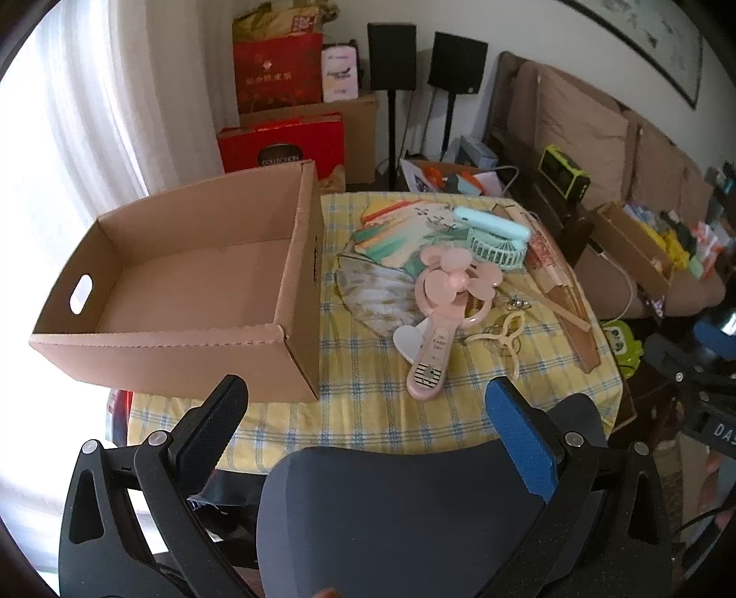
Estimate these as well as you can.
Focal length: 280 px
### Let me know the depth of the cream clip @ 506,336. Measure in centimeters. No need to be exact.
28 centimeters

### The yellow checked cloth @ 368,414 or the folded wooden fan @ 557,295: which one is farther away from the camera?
the folded wooden fan

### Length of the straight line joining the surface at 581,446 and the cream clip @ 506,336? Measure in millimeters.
238 millimeters

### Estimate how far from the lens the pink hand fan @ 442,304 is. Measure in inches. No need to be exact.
11 inches

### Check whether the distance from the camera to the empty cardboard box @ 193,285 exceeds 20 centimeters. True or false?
true

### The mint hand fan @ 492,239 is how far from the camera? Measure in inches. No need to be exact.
13 inches

